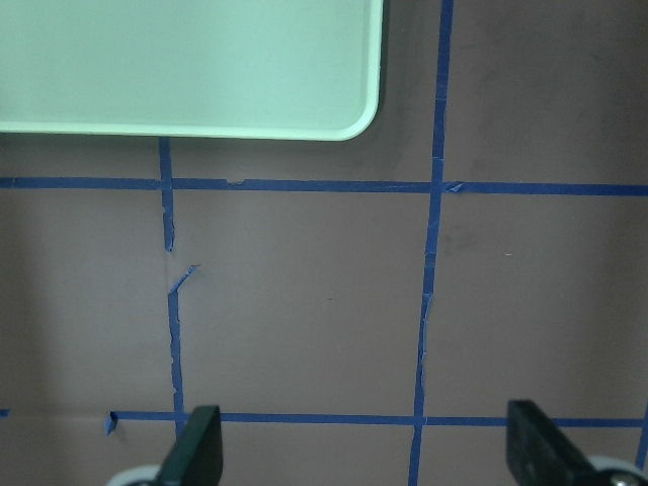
distance the surface at 326,189 and the surface at 558,255
[centimeters] Return JSON.
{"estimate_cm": 22.5}
Say whether the surface at 360,296 is located less than 30 cm from the camera that shot this. Return JSON.
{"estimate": false}
In this picture, how far from the camera is the surface at 326,189 (centimeters)? Return JSON.
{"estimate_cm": 42.3}
